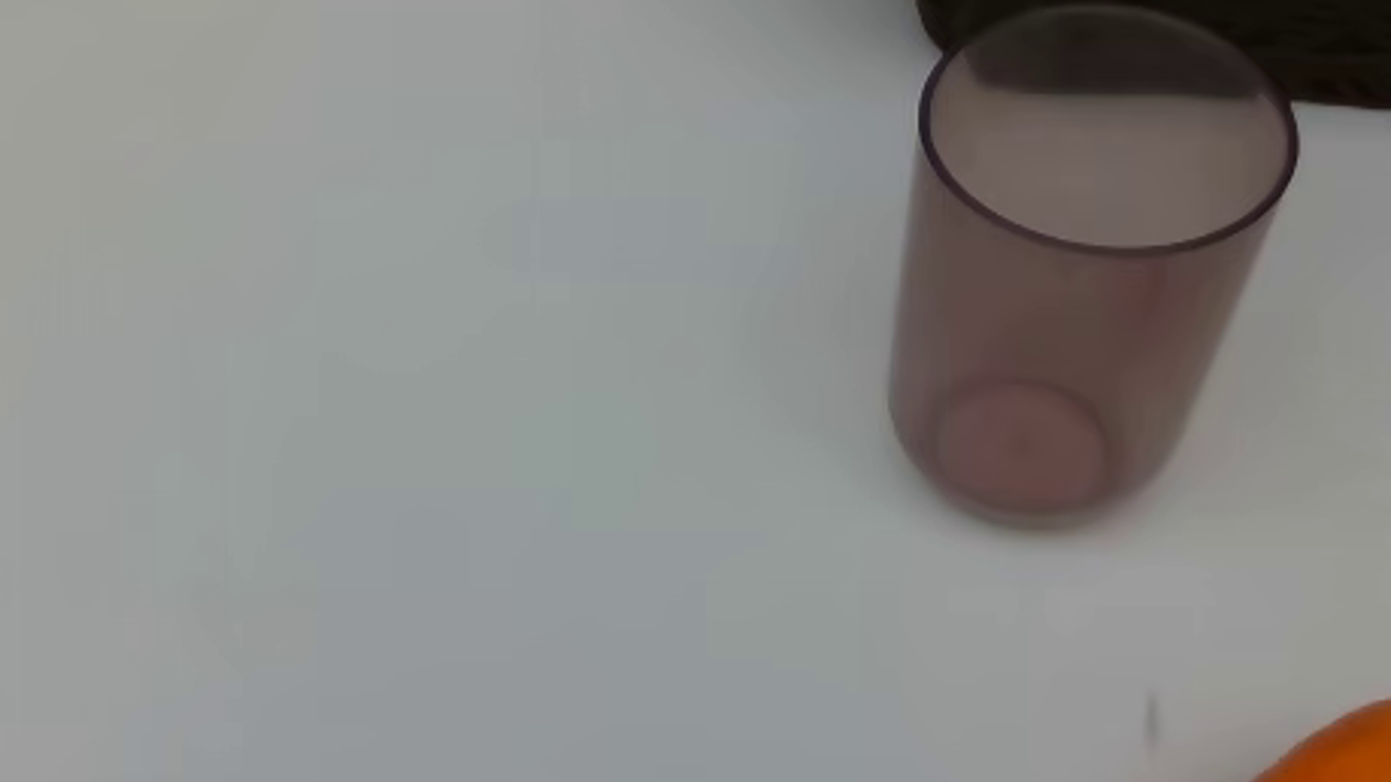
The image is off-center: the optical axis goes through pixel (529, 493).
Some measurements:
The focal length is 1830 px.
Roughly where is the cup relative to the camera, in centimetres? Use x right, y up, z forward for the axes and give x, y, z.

(11.4, 6.7, 36.5)

